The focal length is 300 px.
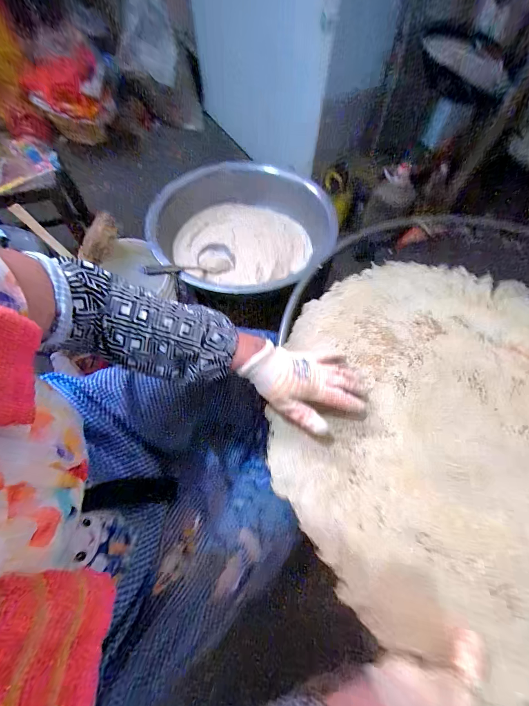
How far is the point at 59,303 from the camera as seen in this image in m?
0.292

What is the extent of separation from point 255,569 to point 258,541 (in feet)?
0.111

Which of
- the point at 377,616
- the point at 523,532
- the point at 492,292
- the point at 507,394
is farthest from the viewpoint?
the point at 492,292

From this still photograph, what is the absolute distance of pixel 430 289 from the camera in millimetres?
539

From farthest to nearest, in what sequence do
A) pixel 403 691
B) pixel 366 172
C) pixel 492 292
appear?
pixel 366 172 → pixel 492 292 → pixel 403 691

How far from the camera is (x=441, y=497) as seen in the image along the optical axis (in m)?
0.384

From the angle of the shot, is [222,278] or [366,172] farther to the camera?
[366,172]

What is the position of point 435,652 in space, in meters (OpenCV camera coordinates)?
(0.175, 0.305, 0.302)

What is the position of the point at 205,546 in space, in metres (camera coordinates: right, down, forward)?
(-0.084, 0.273, 0.419)

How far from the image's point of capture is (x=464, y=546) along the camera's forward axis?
356 millimetres

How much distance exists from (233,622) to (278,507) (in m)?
0.147

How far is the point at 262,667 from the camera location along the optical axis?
1.120 ft

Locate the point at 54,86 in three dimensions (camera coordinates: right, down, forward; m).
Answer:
(-1.081, -1.373, 1.526)

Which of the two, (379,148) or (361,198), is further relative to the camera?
(361,198)

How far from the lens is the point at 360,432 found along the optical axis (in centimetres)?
42.8

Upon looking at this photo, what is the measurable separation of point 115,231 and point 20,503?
2.503 feet

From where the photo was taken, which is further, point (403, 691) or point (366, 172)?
point (366, 172)

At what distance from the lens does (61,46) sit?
4.792 ft

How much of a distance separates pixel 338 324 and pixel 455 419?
225 mm

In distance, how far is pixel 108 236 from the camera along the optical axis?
31.02 inches

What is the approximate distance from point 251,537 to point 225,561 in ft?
0.153

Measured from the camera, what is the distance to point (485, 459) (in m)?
0.410

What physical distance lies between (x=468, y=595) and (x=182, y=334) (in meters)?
0.442
